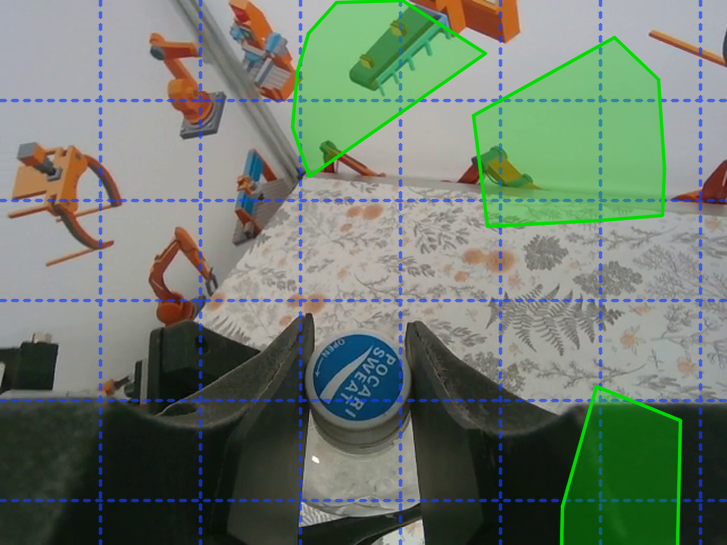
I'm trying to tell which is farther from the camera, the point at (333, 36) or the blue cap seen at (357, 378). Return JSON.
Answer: {"value": "point at (333, 36)"}
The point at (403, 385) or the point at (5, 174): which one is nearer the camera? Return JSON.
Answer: {"value": "point at (403, 385)"}
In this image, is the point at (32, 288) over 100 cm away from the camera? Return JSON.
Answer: {"value": false}
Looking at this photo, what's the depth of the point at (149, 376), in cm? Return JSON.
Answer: {"value_cm": 16.9}
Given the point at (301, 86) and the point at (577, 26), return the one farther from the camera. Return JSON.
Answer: {"value": "point at (301, 86)"}
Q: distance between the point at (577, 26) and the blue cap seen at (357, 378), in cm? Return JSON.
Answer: {"value_cm": 54.7}
